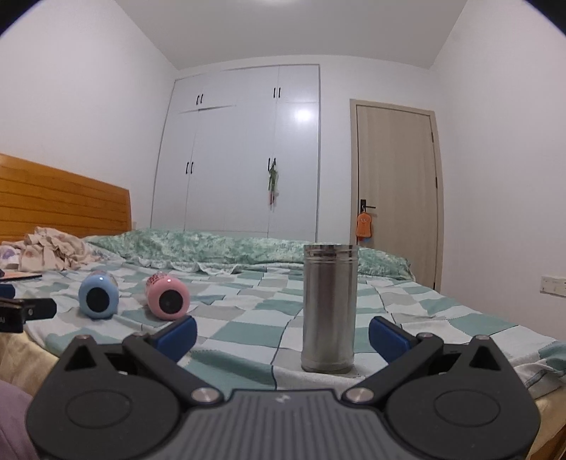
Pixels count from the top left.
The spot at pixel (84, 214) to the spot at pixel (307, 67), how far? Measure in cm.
My estimate is 259.2 cm.
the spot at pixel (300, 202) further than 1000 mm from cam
yes
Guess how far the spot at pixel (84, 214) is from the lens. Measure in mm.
1505 mm from the camera.
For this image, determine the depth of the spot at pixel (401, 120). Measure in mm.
2220 mm from the camera.
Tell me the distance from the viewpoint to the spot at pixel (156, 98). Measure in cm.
Its depth is about 227.6 cm.
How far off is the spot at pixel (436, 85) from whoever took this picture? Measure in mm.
Roughly 2057 mm.
